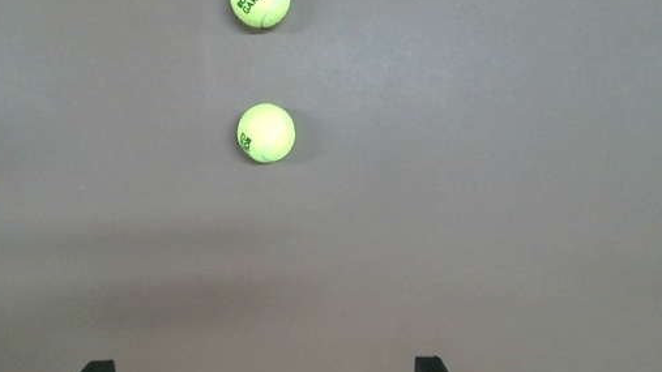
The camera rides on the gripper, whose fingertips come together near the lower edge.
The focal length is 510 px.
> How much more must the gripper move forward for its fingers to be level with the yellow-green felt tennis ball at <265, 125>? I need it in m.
0.414 metres
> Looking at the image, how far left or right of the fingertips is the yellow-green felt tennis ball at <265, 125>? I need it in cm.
left: 2.3 centimetres
